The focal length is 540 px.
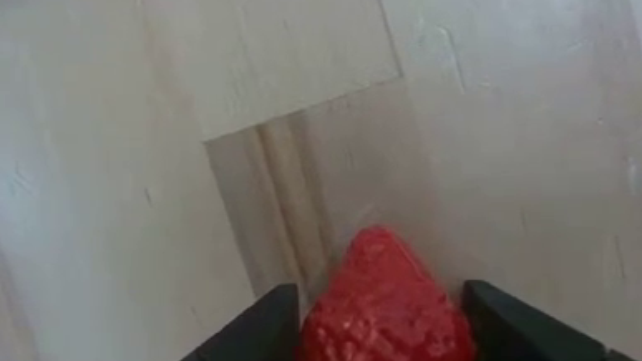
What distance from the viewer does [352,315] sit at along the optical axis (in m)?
0.091

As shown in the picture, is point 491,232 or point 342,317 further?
point 491,232

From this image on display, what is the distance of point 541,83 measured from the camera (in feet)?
0.364

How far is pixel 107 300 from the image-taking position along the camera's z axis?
0.403ft

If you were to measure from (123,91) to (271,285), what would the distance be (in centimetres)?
5.3

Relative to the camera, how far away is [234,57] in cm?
11.8

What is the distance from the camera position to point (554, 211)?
113 mm

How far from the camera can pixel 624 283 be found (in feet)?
0.369

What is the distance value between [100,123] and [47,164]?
0.052 ft

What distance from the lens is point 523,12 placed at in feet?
0.360

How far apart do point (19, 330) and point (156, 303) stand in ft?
0.114

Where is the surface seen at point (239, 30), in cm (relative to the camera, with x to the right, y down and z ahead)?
(-1.7, -3.2, 11.7)

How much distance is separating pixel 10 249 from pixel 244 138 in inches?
2.39

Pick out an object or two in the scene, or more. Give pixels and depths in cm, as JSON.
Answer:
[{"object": "red strawberry", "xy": [382, 343], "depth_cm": 8.8}]

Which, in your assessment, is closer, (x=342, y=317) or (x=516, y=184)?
(x=342, y=317)

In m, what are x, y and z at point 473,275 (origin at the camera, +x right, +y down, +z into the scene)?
(0.033, 0.021, 0.116)

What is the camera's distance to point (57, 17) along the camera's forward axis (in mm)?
118
